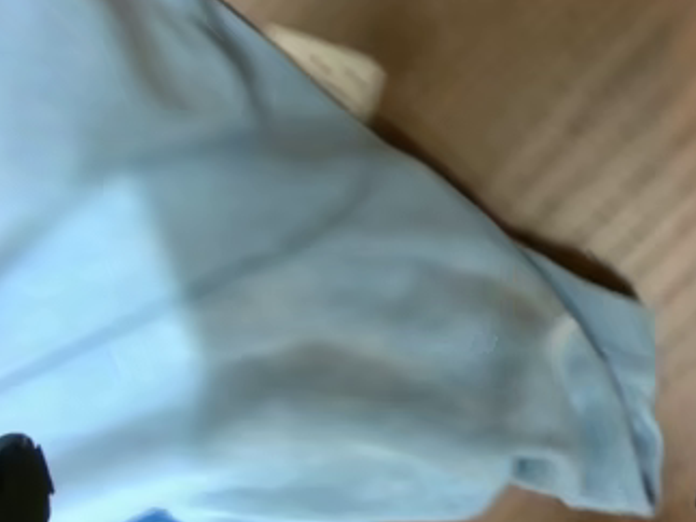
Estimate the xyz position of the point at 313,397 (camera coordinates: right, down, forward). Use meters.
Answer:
(-0.010, 0.039, 0.202)

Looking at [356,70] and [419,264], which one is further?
[419,264]

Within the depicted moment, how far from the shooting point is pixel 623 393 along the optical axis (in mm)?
200

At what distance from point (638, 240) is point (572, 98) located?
4.3 cm

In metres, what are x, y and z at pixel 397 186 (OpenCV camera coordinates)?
(0.012, -0.019, 0.174)

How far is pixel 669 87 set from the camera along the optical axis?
0.162 meters

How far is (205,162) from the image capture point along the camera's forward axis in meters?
0.172

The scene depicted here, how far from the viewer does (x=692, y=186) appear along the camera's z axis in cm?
17.3

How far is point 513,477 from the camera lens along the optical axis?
0.700 feet

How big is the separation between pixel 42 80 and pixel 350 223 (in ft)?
0.265

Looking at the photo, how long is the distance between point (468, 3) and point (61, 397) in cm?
15.3

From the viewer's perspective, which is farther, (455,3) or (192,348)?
(192,348)

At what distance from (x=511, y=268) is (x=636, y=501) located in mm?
92

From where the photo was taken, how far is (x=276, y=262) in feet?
0.603

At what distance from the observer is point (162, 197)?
0.578 feet

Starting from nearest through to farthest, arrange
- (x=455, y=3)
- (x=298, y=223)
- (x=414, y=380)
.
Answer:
(x=455, y=3), (x=298, y=223), (x=414, y=380)

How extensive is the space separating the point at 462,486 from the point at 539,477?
0.077 feet

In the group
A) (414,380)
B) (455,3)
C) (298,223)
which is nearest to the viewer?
(455,3)

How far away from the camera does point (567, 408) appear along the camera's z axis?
0.203 metres

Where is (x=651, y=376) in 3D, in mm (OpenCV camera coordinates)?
(87, 33, 198)

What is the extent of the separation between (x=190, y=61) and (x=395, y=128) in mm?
51

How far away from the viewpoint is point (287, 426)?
0.206 m

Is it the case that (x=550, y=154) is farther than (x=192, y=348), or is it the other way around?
(x=192, y=348)
